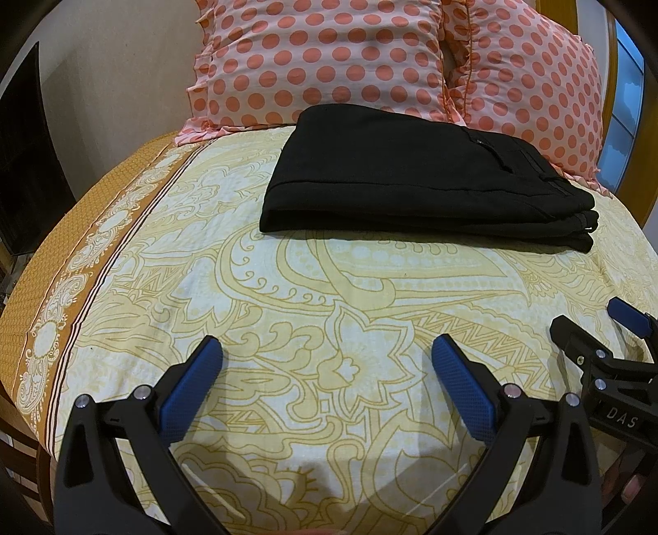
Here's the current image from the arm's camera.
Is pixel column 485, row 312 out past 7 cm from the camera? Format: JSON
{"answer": true}

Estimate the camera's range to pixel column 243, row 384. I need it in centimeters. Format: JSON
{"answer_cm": 10.2}

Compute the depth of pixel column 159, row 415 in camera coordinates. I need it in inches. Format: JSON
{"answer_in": 2.2}

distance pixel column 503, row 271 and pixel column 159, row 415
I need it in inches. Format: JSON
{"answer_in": 7.9}

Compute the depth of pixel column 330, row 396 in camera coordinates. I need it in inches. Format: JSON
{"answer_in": 3.9}

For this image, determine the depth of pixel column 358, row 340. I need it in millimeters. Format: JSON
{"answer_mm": 117}

